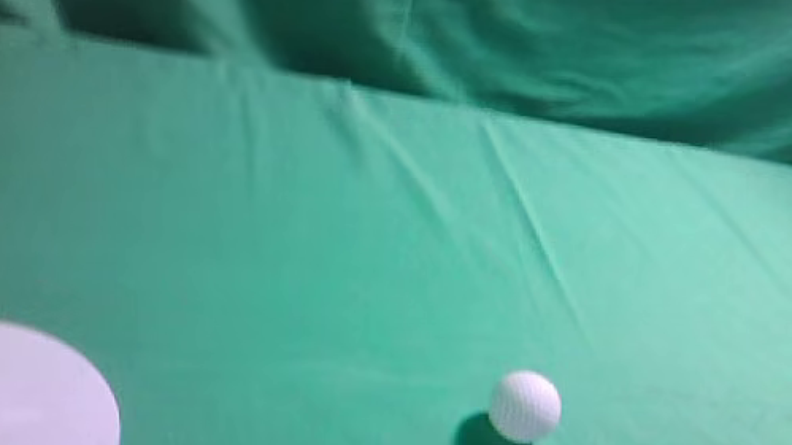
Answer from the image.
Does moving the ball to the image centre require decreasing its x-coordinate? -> yes
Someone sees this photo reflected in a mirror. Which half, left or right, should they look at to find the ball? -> left
